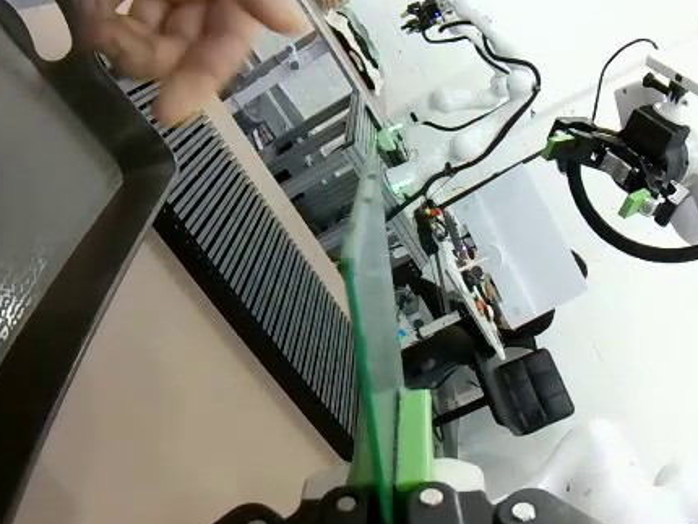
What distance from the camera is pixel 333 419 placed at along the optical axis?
0.55 metres

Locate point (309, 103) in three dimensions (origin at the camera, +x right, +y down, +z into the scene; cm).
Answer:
(-25.9, -104.5, 377.5)

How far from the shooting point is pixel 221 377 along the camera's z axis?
1.469 feet

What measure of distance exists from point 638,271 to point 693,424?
1219mm

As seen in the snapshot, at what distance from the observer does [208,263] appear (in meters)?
0.47

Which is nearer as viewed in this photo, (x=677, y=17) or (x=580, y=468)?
(x=580, y=468)

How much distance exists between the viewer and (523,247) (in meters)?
2.44

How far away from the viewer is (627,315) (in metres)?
3.67

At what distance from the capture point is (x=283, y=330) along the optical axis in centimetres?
53.1

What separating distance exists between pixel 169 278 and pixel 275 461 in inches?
6.70

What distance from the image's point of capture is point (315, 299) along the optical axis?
64.0cm

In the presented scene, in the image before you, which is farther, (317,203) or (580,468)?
(317,203)

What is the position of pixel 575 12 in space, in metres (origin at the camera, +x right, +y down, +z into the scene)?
(1.546, -1.703, 3.573)

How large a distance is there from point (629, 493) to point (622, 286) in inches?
138.89

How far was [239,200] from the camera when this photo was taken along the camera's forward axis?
1.875 feet

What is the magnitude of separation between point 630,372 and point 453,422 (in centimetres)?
118.8

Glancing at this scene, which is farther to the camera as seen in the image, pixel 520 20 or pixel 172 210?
pixel 520 20
